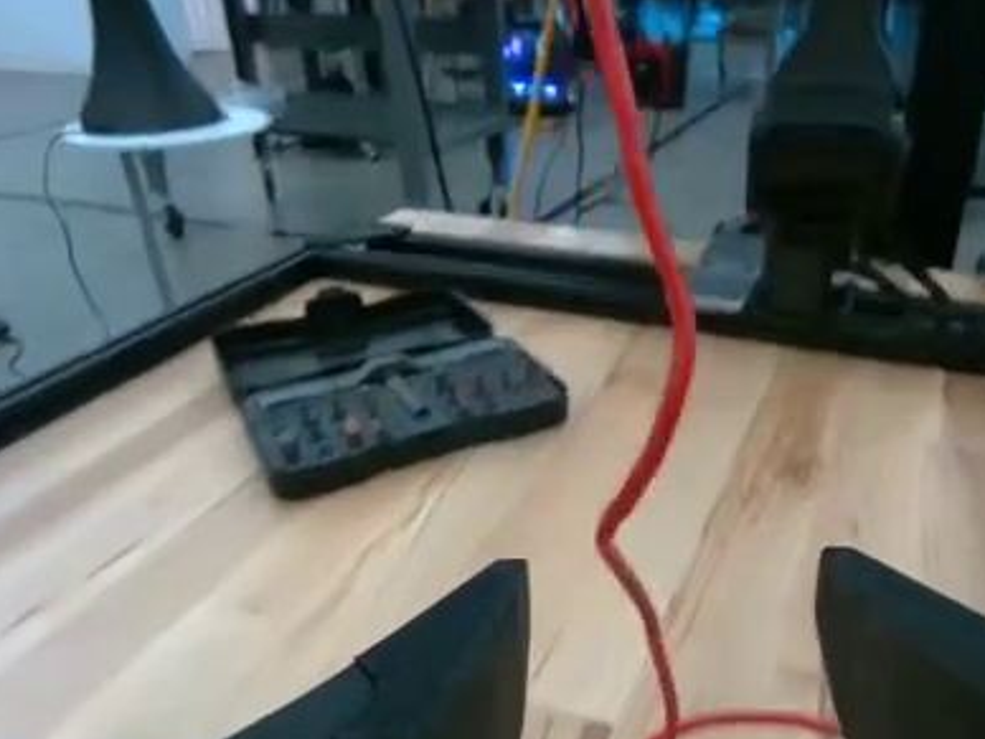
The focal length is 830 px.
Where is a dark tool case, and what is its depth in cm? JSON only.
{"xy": [376, 384], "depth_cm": 44.5}
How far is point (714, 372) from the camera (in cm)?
49.9
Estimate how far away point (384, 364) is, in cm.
44.9
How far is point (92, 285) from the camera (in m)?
2.59
